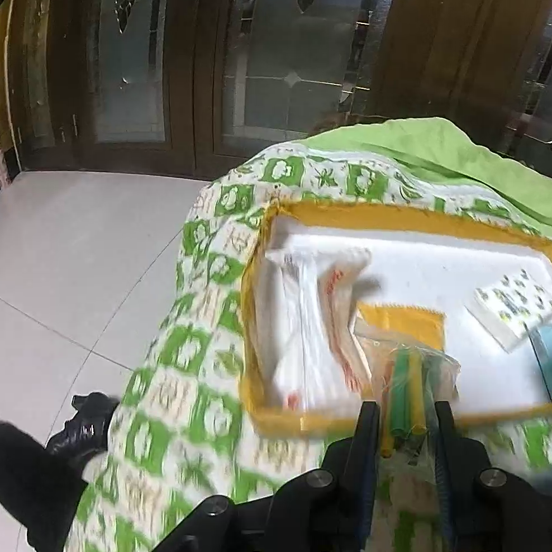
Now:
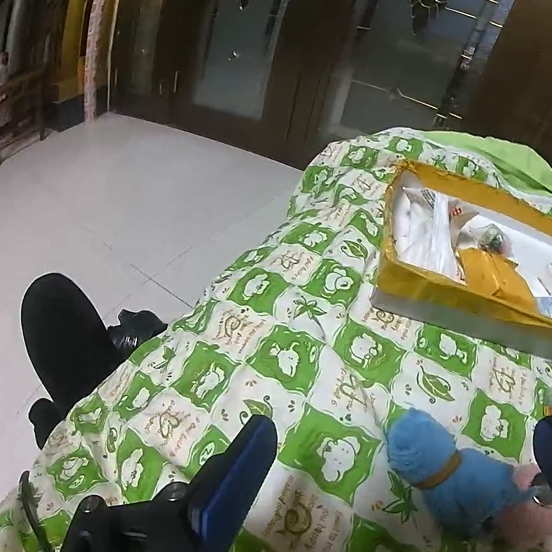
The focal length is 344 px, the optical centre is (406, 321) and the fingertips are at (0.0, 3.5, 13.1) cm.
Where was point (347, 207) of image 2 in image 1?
[216, 295]
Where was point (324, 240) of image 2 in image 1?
[198, 353]
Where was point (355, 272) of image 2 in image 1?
[233, 401]
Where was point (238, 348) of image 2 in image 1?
[148, 525]
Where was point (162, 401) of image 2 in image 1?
out of view
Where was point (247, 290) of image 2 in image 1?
[137, 449]
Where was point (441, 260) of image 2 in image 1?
[318, 375]
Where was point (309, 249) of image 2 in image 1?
[183, 372]
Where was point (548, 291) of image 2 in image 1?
[484, 328]
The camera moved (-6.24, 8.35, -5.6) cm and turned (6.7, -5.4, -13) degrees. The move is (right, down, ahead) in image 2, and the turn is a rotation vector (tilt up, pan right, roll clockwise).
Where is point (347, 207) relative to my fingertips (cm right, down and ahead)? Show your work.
Match in image 1: (216, 295)
Lens distortion: large, but it has little effect on this depth
Without the rotation = (216, 295) rotated by (-6.7, 5.4, 13) degrees = (263, 299)
Parallax in y = 299 − 207 = 92 px
Pixels from centre = 299 − 321 = -22 px
Depth = (focal length × move down − pixels from centre × move ahead) ÷ parallax = (344 × 8.35 − (-22) × (-5.6)) ÷ 92 = (2872.4 − 123.2) ÷ 92 = 2749.2 ÷ 92 = 29.9 cm
Right of the camera ≈ -5.4 cm
Down from the camera ≈ -10.4 cm
Offset = (right, down, depth) − fingertips = (-5.4, -10.4, 29.9) − (0.0, 3.5, 13.1) = (-5.4, -13.9, 16.8) cm
Between the fingers? no
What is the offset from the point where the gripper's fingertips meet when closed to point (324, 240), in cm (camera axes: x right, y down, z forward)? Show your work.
Match in image 1: (198, 353)
Lens distortion: large, but it has little effect on this depth
Without the rotation = (198, 353) rotated by (-6.7, 5.4, 13) degrees = (232, 349)
Parallax in y = 349 − 240 = 109 px
Pixels from centre = 349 − 321 = 28 px
Depth = (focal length × move down − pixels from centre × move ahead) ÷ parallax = (344 × 8.35 − 28 × (-5.6)) ÷ 109 = (2872.4 − (-156.8)) ÷ 109 = 3029.2 ÷ 109 = 27.8 cm
Right of the camera ≈ -6.9 cm
Down from the camera ≈ -6.8 cm
Offset = (right, down, depth) − fingertips = (-6.9, -6.8, 27.8) − (0.0, 3.5, 13.1) = (-6.9, -10.3, 14.7) cm
Between the fingers? no
